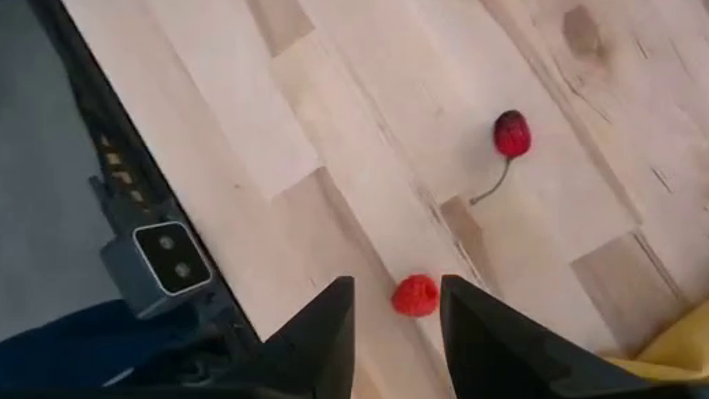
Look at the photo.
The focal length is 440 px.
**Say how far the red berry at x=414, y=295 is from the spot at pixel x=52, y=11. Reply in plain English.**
The straight-line distance between the red berry at x=414, y=295 and the spot at pixel x=52, y=11 is 30.5 cm.

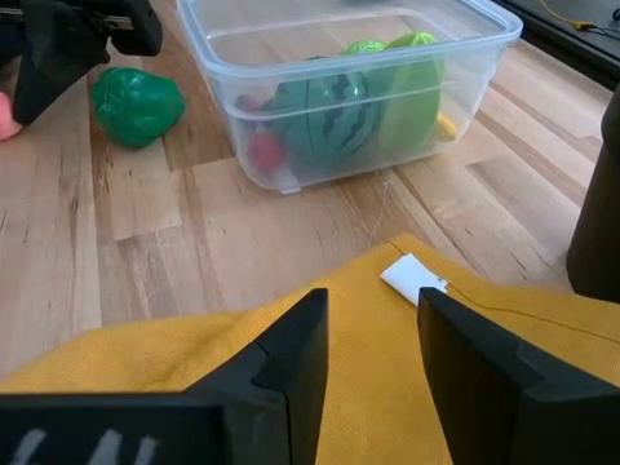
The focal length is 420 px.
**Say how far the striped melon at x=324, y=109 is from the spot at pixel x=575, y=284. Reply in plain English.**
The straight-line distance between the striped melon at x=324, y=109 and the spot at pixel x=575, y=284 is 15.3 cm.

